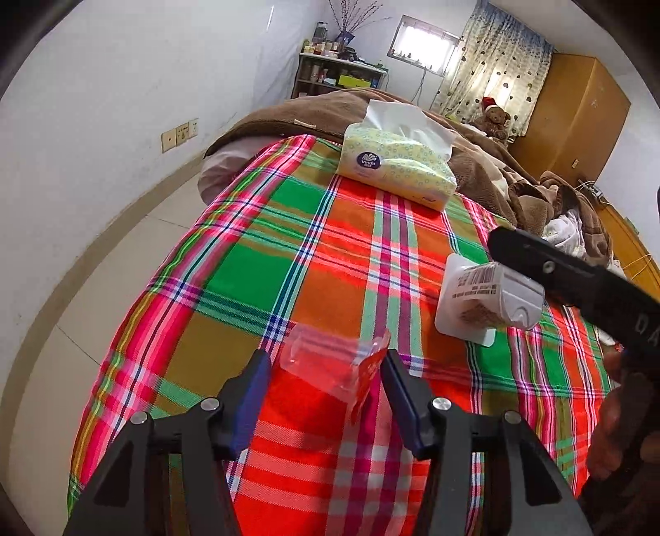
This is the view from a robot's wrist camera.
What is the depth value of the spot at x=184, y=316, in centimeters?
12.2 centimeters

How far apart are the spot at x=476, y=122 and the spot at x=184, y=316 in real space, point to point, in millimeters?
2664 millimeters

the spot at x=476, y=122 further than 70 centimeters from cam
yep

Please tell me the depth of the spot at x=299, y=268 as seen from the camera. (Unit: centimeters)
16.4 centimeters

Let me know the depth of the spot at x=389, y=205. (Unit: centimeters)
25.1 centimeters

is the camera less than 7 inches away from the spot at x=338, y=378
yep

